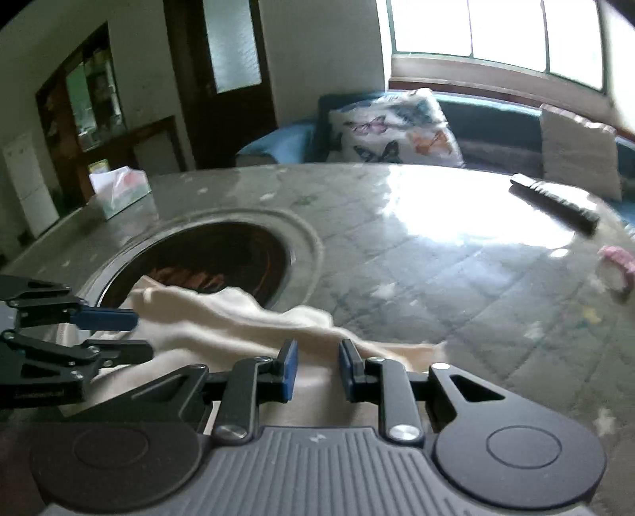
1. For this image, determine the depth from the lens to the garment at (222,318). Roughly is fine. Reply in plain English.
It's roughly 196mm from the lens.
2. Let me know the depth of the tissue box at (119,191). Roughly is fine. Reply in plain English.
It's roughly 481mm from the lens.
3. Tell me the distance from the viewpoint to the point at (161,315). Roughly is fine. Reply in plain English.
223mm.
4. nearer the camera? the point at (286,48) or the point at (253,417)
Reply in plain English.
The point at (253,417) is closer to the camera.
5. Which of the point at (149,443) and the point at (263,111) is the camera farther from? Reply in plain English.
The point at (263,111) is farther.
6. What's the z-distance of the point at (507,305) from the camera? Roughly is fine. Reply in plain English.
The point at (507,305) sits about 204mm away.
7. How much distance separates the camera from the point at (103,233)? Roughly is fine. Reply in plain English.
Estimated at 428mm.
